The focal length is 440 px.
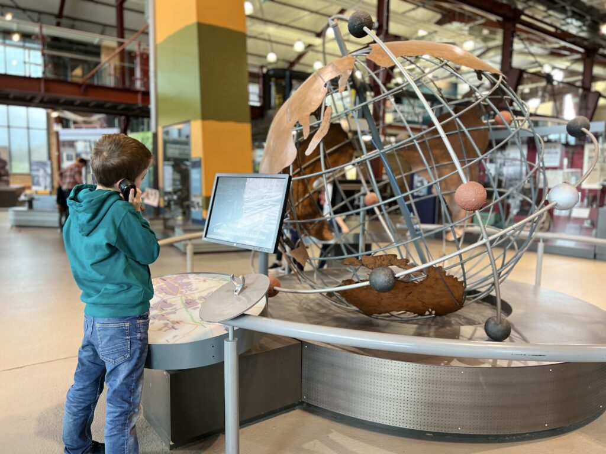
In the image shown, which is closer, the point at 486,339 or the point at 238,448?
the point at 238,448

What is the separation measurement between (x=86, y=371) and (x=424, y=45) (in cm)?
187

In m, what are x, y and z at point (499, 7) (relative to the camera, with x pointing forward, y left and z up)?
(9.19, -4.11, 4.60)

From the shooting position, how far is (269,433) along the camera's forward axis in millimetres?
1809

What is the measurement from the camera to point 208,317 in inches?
51.9

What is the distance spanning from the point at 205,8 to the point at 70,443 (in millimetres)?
6156

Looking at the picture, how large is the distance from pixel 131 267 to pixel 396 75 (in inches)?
528

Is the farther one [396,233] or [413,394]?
[396,233]

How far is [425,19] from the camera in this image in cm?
1215

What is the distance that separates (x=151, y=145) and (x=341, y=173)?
15.4 feet

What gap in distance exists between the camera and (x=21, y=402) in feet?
6.80

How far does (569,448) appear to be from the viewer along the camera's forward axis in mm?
1728

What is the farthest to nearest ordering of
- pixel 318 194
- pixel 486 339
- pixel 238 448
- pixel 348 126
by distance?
pixel 318 194 > pixel 348 126 > pixel 486 339 > pixel 238 448

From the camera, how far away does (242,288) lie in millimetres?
1471

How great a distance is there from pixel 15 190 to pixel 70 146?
12.5ft

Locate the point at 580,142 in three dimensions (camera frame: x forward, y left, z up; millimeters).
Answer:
(7234, -4587, 1402)

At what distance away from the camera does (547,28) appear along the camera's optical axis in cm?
1145

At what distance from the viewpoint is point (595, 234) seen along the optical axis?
6.91 metres

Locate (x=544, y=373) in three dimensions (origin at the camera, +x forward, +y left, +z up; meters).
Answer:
(1.76, -0.97, -0.59)

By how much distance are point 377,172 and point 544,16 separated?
229 inches

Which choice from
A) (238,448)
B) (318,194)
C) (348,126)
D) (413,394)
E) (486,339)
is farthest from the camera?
(318,194)

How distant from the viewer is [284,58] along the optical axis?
16.8 m

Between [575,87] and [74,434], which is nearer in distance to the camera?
[74,434]
